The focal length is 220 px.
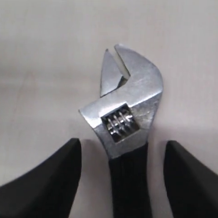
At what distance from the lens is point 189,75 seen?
0.13m

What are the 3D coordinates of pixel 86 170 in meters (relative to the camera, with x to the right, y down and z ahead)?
(-0.013, 0.034, 0.127)

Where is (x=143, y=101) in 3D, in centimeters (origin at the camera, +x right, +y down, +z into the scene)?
(1.9, -0.4, 12.4)

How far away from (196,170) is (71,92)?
0.08m

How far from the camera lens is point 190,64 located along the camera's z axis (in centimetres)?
12.7

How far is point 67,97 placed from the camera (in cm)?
13.2

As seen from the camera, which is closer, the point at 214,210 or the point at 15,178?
the point at 214,210

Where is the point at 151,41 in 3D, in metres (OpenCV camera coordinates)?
(0.026, -0.040, 0.131)

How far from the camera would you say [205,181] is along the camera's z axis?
78 millimetres

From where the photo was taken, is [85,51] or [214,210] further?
[85,51]

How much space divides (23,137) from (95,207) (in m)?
0.06

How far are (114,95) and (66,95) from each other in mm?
29

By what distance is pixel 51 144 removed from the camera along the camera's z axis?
0.427 feet

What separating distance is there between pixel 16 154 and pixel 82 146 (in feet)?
0.12

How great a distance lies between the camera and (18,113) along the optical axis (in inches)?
5.29

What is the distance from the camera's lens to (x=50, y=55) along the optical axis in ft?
0.45

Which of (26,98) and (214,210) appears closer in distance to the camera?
(214,210)

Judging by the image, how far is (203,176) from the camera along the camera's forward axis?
8.2 centimetres

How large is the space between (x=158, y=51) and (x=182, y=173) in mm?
71

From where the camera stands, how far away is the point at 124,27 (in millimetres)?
134

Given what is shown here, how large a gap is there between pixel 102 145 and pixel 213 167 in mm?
61
